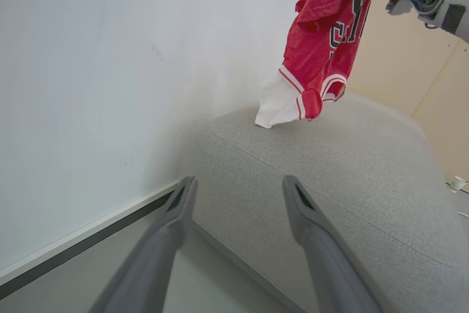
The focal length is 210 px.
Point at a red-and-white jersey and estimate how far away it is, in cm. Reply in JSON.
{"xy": [318, 48], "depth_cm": 36.9}
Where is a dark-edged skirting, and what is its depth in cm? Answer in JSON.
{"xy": [65, 248], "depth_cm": 44.7}
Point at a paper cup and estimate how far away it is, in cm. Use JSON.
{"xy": [457, 183], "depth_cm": 104.5}
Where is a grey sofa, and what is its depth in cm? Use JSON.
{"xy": [325, 174], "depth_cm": 37.2}
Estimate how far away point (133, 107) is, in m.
0.441
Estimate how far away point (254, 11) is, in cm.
59.1
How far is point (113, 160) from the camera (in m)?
0.463
